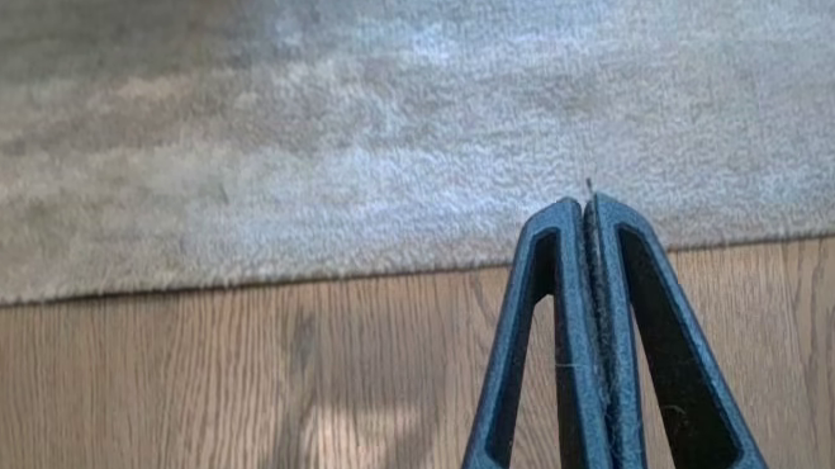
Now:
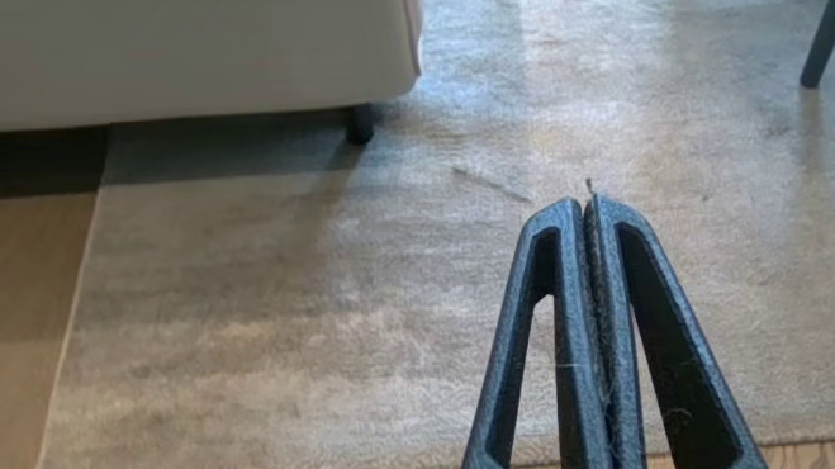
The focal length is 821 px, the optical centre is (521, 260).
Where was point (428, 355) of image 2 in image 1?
[397, 118]
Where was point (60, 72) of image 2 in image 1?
out of view
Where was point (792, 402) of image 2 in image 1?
out of view
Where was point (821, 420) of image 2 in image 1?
out of view
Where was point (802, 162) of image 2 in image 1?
out of view
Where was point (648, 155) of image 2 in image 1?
out of view
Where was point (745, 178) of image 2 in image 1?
out of view
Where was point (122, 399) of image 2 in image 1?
out of view
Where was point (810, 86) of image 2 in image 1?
out of view
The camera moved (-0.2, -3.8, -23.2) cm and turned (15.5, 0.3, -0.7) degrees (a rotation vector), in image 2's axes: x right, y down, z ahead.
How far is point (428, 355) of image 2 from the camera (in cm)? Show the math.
Match in image 1: (397, 118)
Lens distortion: small
Corrected for the turn = (397, 118) rotated by (-15.5, -0.3, 0.7) degrees = (394, 340)
Shift in x = 394 - 428 = -34 px
Pixels from centre = 394 - 521 = -127 px
Depth = (focal length * move right - pixels from centre * move ahead) / shift = (821 * (-0.2) - (-127) * (-23.2)) / (-34) = (-164.2 - 2946.4) / (-34) = -3110.6 / (-34) = 91.5 cm
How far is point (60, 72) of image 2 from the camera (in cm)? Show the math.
Match in image 1: out of view, so can't triangulate
Depth: about 84.4 cm
